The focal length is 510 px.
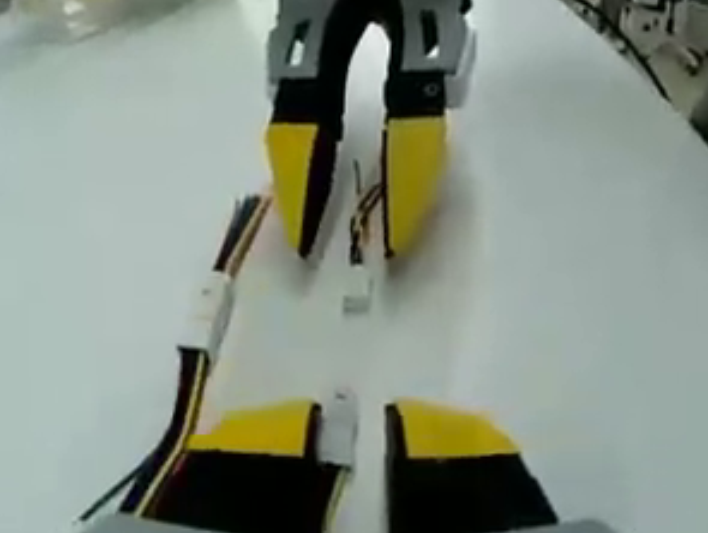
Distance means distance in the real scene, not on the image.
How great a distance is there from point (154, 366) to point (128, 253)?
0.068 meters

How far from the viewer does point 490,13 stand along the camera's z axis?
0.510 meters

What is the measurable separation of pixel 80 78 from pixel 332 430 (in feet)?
1.452

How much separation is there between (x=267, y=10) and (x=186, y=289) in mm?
494

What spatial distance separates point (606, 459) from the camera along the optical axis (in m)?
0.125

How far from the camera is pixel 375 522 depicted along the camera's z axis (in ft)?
0.393

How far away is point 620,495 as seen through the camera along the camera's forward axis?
0.115 metres

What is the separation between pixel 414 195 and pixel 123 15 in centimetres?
61.7

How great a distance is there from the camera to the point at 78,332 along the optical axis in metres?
0.172

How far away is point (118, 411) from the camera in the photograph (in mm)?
147

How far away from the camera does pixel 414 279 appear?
19.0cm

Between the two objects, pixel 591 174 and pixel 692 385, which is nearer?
pixel 692 385

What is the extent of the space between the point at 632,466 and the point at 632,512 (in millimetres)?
15

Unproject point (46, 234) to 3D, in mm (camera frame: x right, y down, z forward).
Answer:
(-154, -9, 221)

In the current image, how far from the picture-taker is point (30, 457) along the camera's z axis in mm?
129

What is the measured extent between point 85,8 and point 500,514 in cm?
71.4

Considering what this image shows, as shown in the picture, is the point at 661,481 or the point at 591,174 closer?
the point at 661,481

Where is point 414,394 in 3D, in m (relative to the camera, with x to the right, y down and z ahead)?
(0.018, 0.040, 0.151)

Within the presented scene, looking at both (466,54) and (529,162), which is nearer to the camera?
(466,54)

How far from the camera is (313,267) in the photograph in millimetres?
199

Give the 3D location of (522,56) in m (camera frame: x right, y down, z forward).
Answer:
(0.143, -0.173, 0.383)

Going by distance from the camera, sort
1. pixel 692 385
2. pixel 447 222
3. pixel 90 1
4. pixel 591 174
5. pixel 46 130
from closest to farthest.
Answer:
pixel 692 385
pixel 447 222
pixel 591 174
pixel 46 130
pixel 90 1

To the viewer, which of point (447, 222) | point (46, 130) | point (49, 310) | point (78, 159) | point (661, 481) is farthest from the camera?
point (46, 130)
